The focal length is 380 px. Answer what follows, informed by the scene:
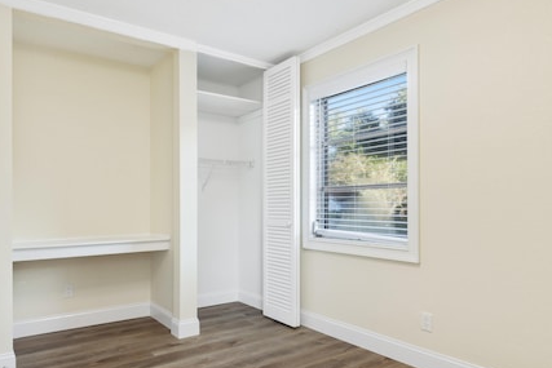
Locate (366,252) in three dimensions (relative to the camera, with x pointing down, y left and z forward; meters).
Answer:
(0.56, -0.71, 3.12)

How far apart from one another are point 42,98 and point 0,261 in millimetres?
1577

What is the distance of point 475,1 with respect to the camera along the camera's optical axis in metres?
2.65

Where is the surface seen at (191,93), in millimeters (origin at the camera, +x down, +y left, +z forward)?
(-777, 742, 3350)

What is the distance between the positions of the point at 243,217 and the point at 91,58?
88.9 inches

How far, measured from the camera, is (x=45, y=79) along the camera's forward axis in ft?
10.7

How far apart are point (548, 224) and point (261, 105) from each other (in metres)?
2.72

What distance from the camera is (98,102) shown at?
3.56m

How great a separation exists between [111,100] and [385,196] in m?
2.66

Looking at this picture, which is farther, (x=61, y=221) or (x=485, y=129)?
(x=61, y=221)

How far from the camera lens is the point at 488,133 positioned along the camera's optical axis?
2.54 metres

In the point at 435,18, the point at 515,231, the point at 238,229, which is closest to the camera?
the point at 515,231

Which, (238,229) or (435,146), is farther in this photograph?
(238,229)

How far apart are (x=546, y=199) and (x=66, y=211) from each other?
11.6ft

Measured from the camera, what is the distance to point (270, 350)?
9.73 feet

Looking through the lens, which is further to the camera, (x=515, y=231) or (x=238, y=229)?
(x=238, y=229)

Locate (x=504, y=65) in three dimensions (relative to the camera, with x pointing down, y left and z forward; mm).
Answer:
(-685, -1328, 2500)

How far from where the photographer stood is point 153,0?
8.85ft

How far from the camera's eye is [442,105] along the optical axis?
2766mm

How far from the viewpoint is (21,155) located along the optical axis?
10.2ft

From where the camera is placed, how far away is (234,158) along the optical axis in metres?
4.50

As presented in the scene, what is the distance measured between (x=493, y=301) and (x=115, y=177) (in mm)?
3212

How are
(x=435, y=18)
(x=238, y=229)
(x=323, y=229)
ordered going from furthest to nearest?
(x=238, y=229), (x=323, y=229), (x=435, y=18)
